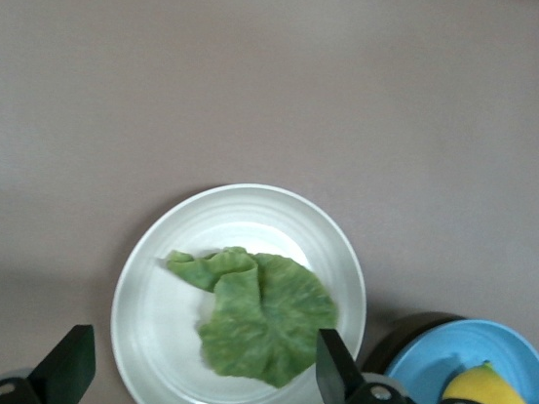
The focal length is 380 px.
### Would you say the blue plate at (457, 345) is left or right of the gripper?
right

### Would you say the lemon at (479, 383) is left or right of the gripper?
right

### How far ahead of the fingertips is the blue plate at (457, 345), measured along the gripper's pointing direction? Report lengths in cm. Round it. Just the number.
17

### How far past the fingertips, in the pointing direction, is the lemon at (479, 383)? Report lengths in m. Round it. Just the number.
0.15

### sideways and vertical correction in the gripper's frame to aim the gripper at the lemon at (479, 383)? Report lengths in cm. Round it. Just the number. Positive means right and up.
[23, -11]

